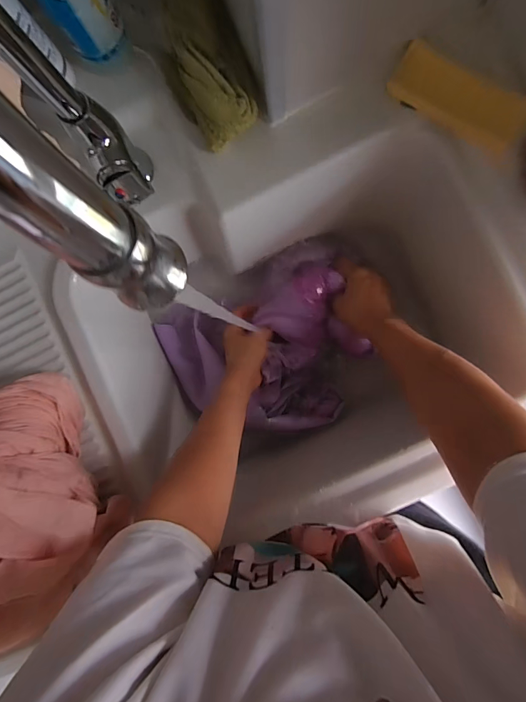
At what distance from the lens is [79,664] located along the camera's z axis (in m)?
0.195

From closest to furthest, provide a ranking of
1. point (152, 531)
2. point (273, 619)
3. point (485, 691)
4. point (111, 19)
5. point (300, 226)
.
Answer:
1. point (485, 691)
2. point (273, 619)
3. point (152, 531)
4. point (111, 19)
5. point (300, 226)

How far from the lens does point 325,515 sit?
0.403m

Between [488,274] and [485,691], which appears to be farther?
[488,274]

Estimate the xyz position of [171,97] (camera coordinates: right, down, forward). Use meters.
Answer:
(-0.094, -0.260, 0.386)

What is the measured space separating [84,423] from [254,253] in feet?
0.990

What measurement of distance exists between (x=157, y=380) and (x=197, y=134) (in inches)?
12.34

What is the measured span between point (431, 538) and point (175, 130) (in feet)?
1.511

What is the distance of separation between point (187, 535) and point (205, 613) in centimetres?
7.9

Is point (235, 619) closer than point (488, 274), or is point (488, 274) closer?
point (235, 619)

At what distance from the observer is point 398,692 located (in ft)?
0.608

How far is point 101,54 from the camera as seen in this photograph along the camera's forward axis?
1.227 ft

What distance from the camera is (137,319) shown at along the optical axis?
56.3cm

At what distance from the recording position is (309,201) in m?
0.473

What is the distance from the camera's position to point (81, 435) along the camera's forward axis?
443 millimetres

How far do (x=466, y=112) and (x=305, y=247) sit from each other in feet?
0.775

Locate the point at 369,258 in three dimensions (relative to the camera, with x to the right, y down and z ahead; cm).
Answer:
(16.5, -14.5, 59.2)

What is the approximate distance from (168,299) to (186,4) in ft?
1.119

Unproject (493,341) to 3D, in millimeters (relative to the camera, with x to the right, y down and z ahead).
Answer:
(276, -12, 459)

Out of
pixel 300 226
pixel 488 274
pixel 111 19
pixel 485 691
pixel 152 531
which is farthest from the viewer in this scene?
pixel 300 226

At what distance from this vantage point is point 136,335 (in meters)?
0.541

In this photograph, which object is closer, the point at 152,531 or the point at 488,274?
the point at 152,531

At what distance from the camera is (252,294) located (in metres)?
0.597
